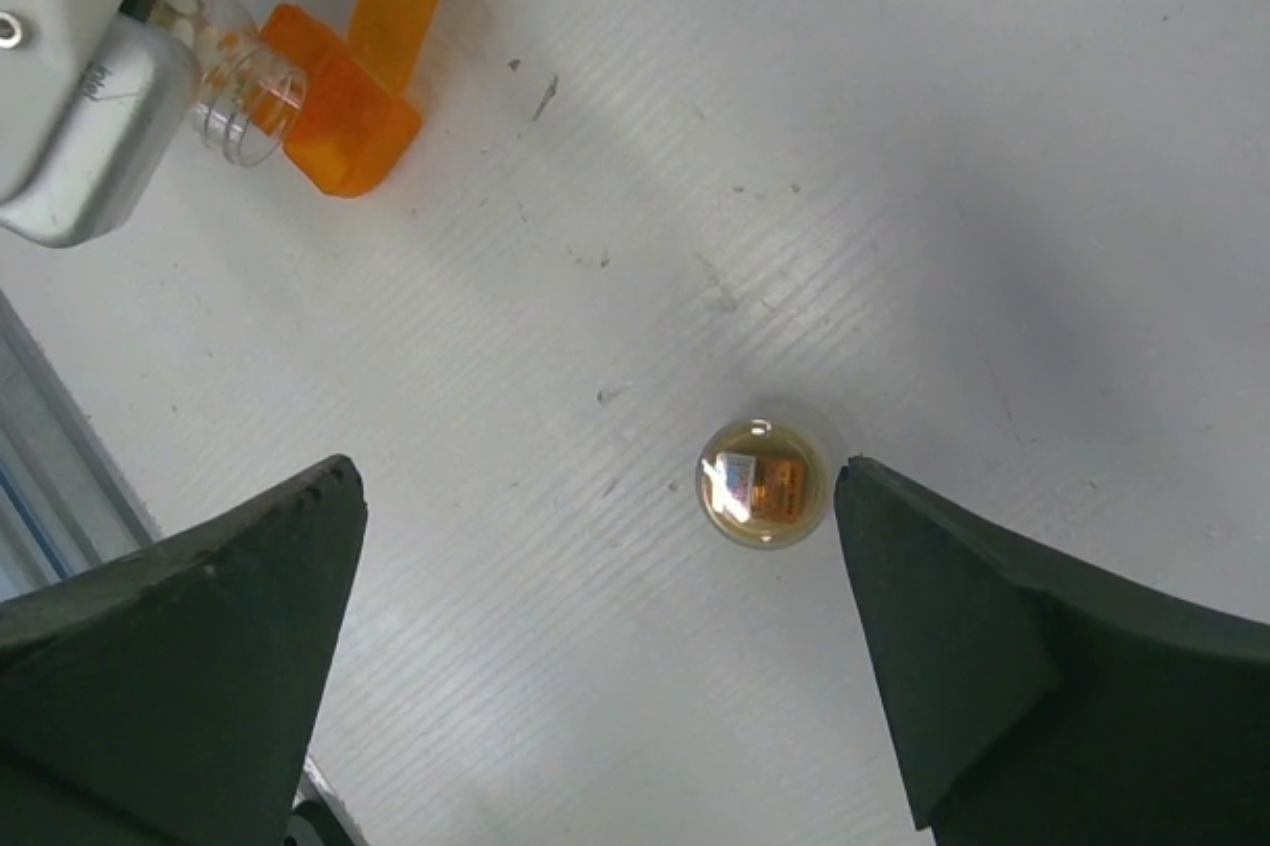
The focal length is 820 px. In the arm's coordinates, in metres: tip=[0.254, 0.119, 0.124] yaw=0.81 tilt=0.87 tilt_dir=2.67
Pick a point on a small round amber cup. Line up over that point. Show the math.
Small round amber cup: at (763, 481)
Going straight down, the gripper lands at: (717, 415)
Error right in the image ≈ 0.016 m
Error up in the image ≈ -0.017 m
Image right, in the arm's axes = (cos(yaw), sin(yaw)) = (cos(0.81), sin(0.81)) = (0.689, 0.724)
Image up, in the arm's axes = (-sin(yaw), cos(yaw)) = (-0.724, 0.689)
Move = error right × image right + error up × image up = 0.016 × (0.689, 0.724) + (-0.017) × (-0.724, 0.689) = (0.023, 0.000) m
Goal = tip + move = (0.254, 0.119) + (0.023, 0.000) = (0.277, 0.119) m
Distance to move = √(0.023² + 0.000²) = 0.023 m
Already lined up (within 0.02 m)? 0.023 ≥ 0.02, so no
